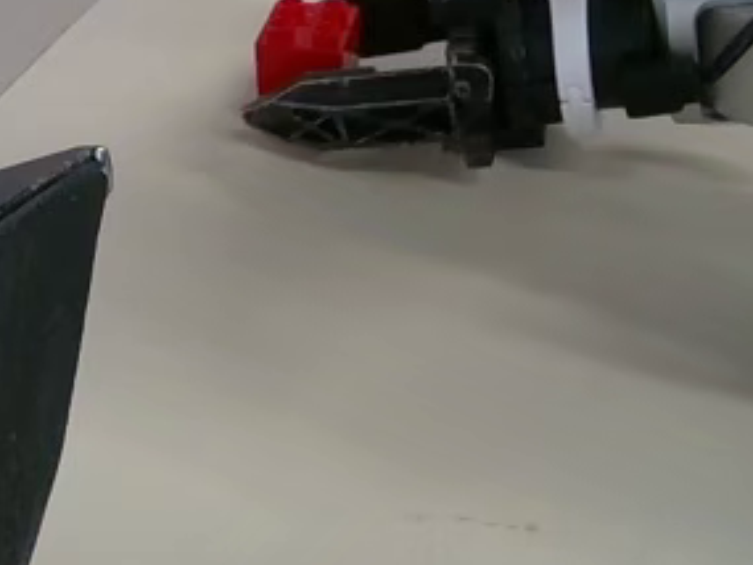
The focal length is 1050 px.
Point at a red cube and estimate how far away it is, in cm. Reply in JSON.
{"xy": [310, 38], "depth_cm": 35.1}
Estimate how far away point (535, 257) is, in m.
0.319
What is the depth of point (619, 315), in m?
0.299
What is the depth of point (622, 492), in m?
0.254
